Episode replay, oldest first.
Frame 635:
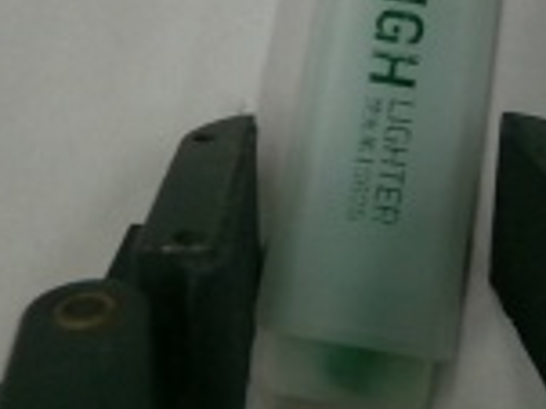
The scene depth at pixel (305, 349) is 0.10 m.
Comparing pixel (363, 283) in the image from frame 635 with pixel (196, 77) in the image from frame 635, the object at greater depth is pixel (196, 77) in the image from frame 635.
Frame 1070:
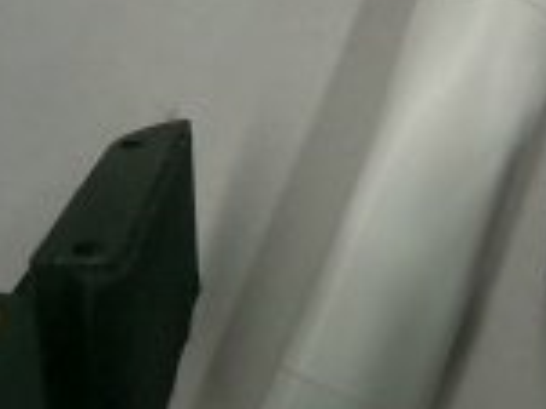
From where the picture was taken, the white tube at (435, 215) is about 0.10 m away.
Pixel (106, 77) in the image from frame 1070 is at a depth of 0.13 m.
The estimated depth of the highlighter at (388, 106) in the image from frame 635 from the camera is 0.10 m.
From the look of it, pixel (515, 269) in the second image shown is 0.12 m from the camera.
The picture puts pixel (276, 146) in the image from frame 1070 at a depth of 0.13 m.
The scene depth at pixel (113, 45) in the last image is 0.13 m.
